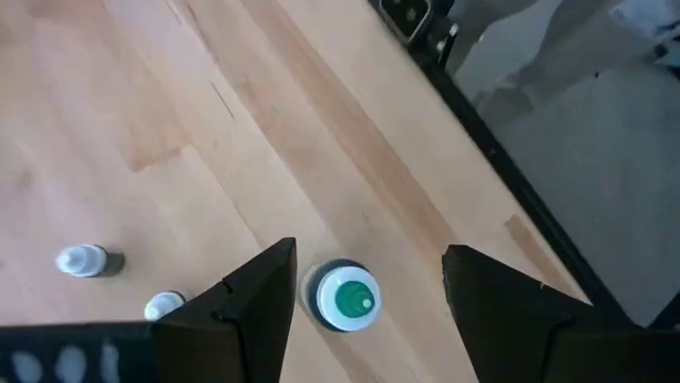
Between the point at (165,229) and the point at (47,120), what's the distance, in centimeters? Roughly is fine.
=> Around 11 cm
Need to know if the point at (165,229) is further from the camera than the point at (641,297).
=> Nope
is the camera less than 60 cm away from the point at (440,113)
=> Yep
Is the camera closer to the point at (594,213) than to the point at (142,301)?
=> Nope
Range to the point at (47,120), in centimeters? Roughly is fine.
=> Around 23 cm
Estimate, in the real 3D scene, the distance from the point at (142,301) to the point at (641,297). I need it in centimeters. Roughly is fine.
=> Around 39 cm
